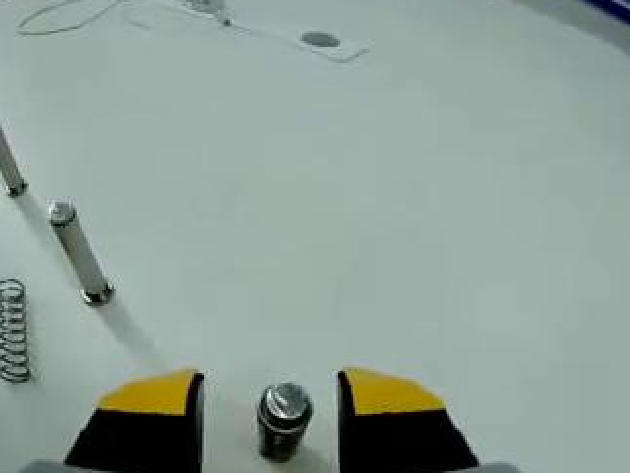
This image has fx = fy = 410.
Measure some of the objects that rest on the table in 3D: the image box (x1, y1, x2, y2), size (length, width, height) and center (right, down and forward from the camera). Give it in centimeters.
1. metal cylinder: [257, 383, 314, 463], [1.4, 1.4, 5.8], [-1.0, 6.5, 12.6] cm
2. metal cylinder: [49, 202, 114, 306], [1.2, 0.9, 5.7], [-10.0, 1.4, 15.9] cm

